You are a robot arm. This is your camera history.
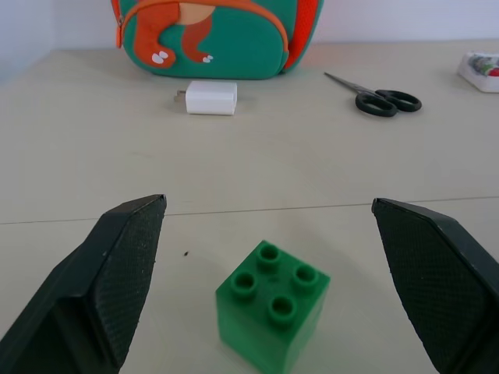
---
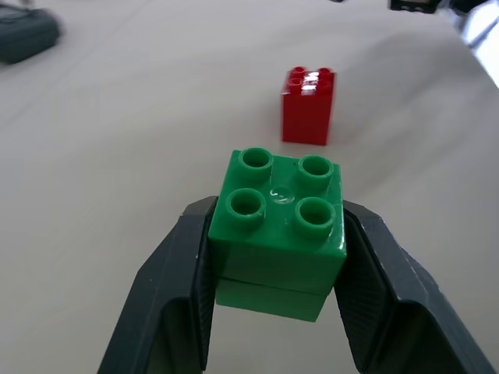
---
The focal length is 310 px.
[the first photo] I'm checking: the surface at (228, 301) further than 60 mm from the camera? Yes.
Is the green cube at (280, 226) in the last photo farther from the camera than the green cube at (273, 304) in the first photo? No.
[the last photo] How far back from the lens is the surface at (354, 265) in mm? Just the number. 74
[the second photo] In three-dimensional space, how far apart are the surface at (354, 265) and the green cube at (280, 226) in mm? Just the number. 20
